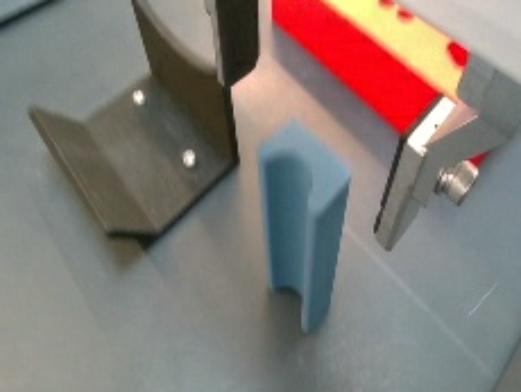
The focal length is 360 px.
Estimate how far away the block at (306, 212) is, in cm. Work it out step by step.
Real size ≈ 10.3 cm
Edges: (301, 127), (315, 328)
Size in pixels = √((315 - 301)² + (328 - 127)²) = 201 px
Distance from the camera = focal length × real size / size in pixels = 360 × 10.3 / 201 = 18.4 cm
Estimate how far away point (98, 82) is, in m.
0.33
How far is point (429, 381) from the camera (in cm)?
21.0
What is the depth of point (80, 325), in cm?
22.8
